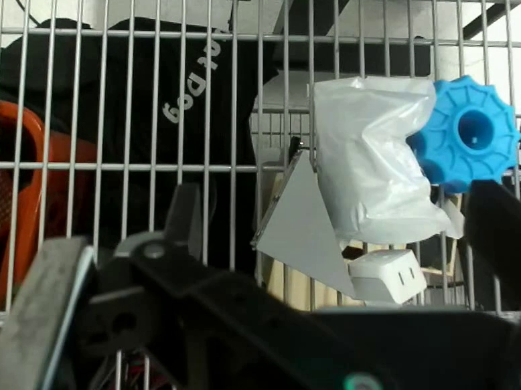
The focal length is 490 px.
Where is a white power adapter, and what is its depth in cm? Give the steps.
Location: (388, 275)
Opposite edges: (355, 288), (420, 266)
Size in the image = √((420 − 355)² + (288 − 266)²) = 69 px
True size ≈ 4.8 cm
Distance from the camera = focal length × true size ÷ size in the image = 490 × 4.8 ÷ 69 = 34.1 cm
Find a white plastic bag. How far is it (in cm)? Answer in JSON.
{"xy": [374, 160], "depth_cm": 32.6}
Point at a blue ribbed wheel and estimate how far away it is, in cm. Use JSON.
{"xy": [471, 133], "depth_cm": 35.7}
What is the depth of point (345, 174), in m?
0.334
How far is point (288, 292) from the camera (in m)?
0.555
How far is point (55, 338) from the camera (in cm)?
8.6
